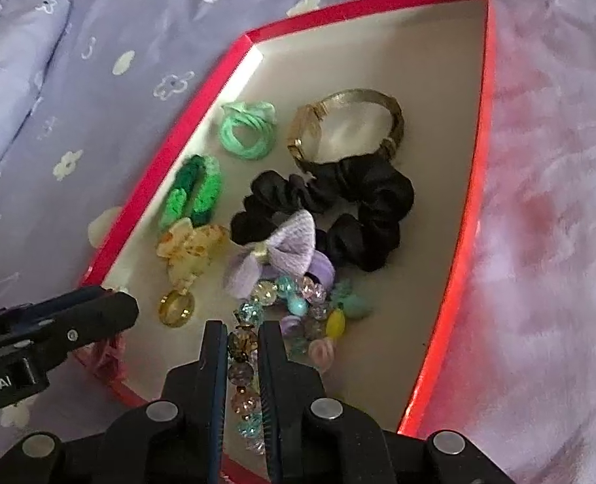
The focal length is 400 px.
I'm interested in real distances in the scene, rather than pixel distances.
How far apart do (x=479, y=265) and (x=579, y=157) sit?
7.2cm

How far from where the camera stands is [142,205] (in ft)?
0.844

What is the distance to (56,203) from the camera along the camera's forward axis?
0.338 meters

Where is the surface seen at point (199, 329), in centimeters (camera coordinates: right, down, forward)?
(-4.9, 4.5, 19.6)

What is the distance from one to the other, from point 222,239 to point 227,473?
0.390 feet

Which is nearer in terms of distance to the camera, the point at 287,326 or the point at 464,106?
the point at 287,326

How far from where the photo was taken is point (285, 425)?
7.6 cm

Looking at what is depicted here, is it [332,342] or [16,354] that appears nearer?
[16,354]

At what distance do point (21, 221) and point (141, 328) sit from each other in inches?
10.09

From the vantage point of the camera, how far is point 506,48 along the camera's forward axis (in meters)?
0.194

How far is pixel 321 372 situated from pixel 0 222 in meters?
0.436

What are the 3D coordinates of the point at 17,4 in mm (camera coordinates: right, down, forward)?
(-497, -439, 508)

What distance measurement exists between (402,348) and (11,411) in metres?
0.256

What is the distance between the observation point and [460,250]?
0.394 feet

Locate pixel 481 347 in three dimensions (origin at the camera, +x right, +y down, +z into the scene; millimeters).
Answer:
(65, 36, 127)

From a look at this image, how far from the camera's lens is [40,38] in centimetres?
51.1

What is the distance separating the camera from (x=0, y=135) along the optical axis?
480 mm

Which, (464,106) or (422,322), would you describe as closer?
(422,322)

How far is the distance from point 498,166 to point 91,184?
1.044 feet

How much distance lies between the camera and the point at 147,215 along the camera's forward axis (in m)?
0.257

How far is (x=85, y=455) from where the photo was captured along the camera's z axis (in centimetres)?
6.1

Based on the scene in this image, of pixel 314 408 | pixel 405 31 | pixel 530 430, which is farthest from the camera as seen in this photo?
pixel 405 31

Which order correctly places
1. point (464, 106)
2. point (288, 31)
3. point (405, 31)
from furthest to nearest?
1. point (288, 31)
2. point (405, 31)
3. point (464, 106)
